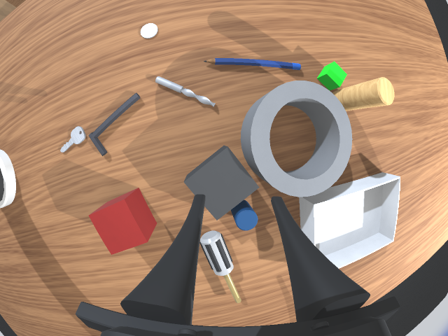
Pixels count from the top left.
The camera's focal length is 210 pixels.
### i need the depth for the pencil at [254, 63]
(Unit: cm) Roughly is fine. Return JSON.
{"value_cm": 20}

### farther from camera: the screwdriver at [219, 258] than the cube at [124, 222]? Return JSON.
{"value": true}

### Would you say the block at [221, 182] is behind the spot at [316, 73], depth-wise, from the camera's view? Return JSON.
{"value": false}

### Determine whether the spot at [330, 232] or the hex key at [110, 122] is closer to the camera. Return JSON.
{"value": "hex key at [110, 122]"}

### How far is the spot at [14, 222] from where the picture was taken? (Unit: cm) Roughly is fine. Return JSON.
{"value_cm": 20}

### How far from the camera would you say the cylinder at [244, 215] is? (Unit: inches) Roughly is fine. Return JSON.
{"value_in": 8}

